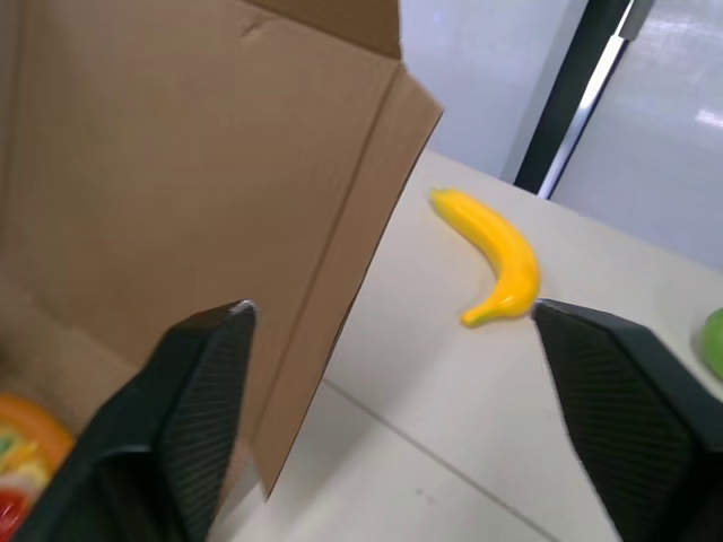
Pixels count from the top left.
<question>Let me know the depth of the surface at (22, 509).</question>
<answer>about 0.185 meters</answer>
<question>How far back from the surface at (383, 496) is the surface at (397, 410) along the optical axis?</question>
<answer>about 0.042 meters</answer>
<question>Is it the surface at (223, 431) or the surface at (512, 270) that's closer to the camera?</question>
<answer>the surface at (223, 431)</answer>
